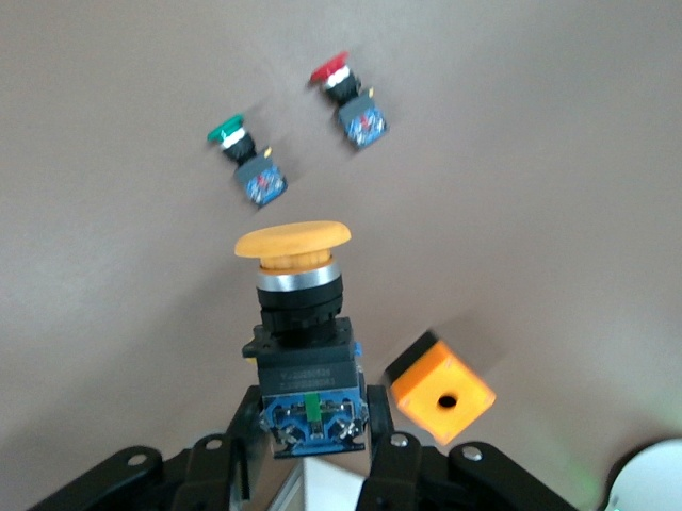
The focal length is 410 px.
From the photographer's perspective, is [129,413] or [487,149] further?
[129,413]

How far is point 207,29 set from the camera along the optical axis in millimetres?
352

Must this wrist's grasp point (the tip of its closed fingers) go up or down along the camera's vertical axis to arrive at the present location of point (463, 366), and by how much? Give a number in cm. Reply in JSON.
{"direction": "down", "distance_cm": 5.0}

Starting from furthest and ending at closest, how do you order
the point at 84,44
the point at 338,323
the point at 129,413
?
the point at 129,413 > the point at 84,44 > the point at 338,323

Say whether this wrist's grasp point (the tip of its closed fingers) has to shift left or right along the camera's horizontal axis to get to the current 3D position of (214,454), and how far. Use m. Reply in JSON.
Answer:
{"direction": "left", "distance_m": 0.024}

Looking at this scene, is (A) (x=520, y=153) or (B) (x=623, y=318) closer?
(A) (x=520, y=153)

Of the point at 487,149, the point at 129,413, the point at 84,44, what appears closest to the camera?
the point at 84,44

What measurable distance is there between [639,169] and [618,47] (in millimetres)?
127

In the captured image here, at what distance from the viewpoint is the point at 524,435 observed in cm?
52.1

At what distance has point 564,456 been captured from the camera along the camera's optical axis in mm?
538

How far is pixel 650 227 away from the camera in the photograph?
17.92 inches

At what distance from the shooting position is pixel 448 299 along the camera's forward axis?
1.487 ft

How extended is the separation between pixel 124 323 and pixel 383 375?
28.3 cm

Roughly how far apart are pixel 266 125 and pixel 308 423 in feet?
1.00

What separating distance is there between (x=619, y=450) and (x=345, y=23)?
622 millimetres

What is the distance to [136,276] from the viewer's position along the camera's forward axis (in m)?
0.41

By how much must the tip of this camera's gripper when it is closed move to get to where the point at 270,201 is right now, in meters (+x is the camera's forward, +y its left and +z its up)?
(0.222, 0.058, 0.112)

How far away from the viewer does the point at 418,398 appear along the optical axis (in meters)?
0.41

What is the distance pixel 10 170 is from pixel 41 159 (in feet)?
0.10

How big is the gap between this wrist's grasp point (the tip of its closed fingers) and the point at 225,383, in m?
0.32

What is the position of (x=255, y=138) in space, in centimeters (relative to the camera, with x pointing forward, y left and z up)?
(38.3, 8.2, 11.0)

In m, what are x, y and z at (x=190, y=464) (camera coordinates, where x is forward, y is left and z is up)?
(0.106, 0.040, -0.054)

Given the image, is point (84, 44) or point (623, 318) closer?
point (84, 44)

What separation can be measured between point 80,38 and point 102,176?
4.50 inches

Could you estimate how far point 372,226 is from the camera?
420 millimetres

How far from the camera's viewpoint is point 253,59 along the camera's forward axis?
36.3 cm

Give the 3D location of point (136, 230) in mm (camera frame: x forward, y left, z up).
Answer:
(394, 198, 26)
